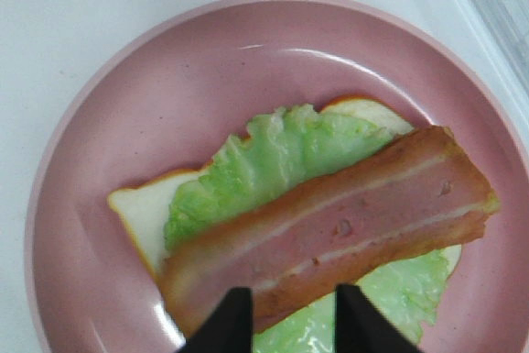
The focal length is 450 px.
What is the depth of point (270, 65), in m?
0.200
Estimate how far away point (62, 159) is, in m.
0.175
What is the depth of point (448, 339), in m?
0.211
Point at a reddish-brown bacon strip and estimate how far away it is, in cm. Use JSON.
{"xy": [414, 199], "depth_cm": 18.1}
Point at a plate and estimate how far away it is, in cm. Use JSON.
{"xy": [221, 64], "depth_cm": 19.6}
